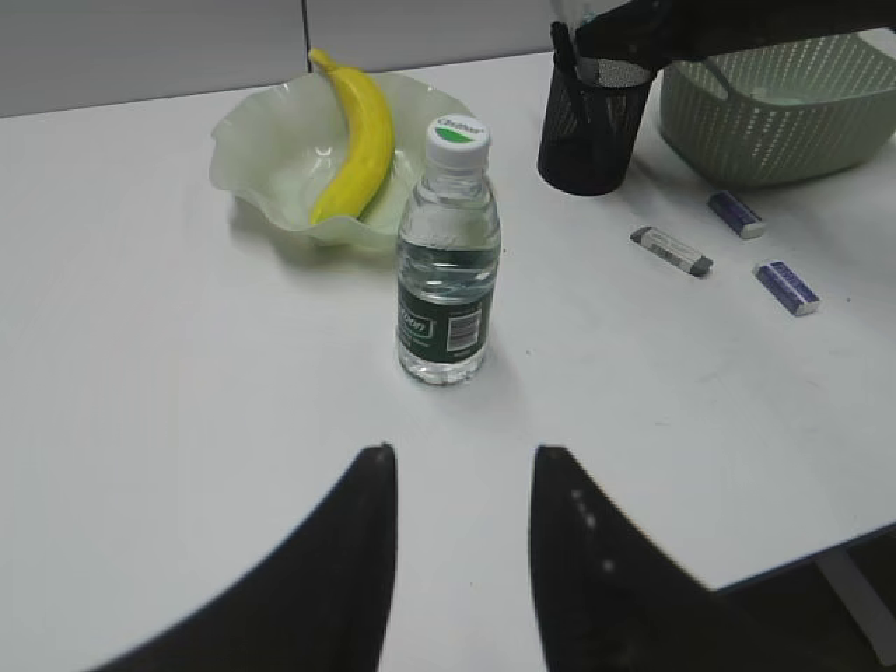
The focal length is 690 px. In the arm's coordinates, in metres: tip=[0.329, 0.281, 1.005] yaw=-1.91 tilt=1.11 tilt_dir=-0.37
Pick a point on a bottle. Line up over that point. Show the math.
Bottle: pixel (448, 259)
Where the gripper would land: below the image
Offset right in the image ≈ 0.006 m
Offset up in the image ≈ 0.210 m
Image right, in the arm's axes = (cos(yaw), sin(yaw)) = (cos(-1.91), sin(-1.91)) = (-0.333, -0.943)
Image up, in the arm's axes = (-sin(yaw), cos(yaw)) = (0.943, -0.333)
Move = offset right × image right + offset up × image up = 0.006 × (-0.333, -0.943) + 0.210 × (0.943, -0.333) = (0.196, -0.076) m
Goal = tip + move = (0.329, 0.281) + (0.196, -0.076) = (0.525, 0.205) m
Distance to move = √(0.196² + (-0.076)²) = 0.210 m
Lined up already (within 0.02 m)? 0.210 ≥ 0.02, so no
